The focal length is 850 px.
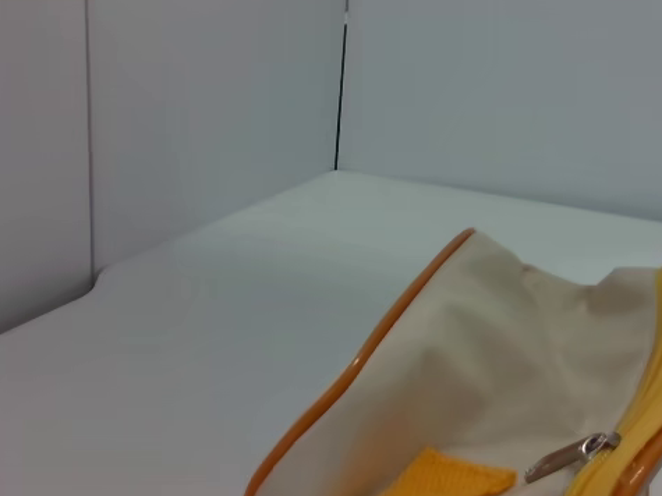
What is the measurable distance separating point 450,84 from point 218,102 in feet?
0.954

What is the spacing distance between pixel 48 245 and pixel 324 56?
1.408ft

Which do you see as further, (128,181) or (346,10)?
(346,10)

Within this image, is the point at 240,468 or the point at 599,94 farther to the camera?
the point at 599,94

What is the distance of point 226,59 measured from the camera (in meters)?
0.737

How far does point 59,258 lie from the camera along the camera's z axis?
59.4 centimetres

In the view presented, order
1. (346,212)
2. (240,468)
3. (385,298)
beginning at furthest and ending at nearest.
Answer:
(346,212) → (385,298) → (240,468)

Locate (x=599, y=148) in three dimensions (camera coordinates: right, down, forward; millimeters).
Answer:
(273, -101, 863)

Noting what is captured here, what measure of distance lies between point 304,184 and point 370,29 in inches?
7.38

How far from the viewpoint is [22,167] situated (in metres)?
0.546

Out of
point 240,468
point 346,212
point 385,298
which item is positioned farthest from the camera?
point 346,212

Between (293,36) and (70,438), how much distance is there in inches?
20.26

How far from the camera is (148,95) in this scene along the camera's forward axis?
0.646 meters

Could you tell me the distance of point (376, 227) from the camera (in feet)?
2.593

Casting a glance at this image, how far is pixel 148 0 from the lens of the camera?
2.052 feet

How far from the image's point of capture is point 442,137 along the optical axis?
93.2 centimetres

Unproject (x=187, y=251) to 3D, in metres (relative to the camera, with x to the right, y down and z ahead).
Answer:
(-0.118, 0.003, 0.699)

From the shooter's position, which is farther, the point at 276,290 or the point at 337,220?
the point at 337,220

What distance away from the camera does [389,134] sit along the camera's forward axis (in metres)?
0.959

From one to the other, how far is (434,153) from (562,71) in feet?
0.536

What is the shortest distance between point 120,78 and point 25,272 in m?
0.155

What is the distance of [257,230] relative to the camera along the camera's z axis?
76.3 cm

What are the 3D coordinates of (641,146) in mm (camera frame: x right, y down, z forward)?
(308, -101, 845)
